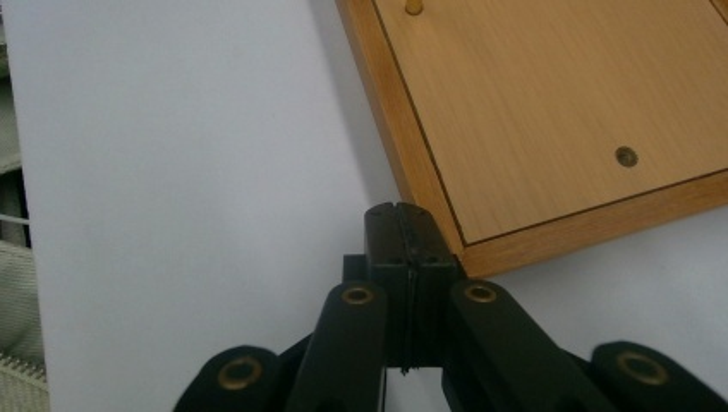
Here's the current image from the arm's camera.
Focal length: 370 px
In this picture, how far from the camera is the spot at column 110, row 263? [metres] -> Approximately 0.120 metres
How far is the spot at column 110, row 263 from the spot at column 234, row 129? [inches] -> Approximately 2.3 inches
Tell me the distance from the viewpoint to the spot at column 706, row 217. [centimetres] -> Approximately 12.3 centimetres
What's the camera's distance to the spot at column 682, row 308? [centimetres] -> Approximately 11.5 centimetres
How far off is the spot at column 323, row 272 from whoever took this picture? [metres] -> Approximately 0.119 metres
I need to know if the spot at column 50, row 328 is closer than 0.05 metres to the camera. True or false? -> False
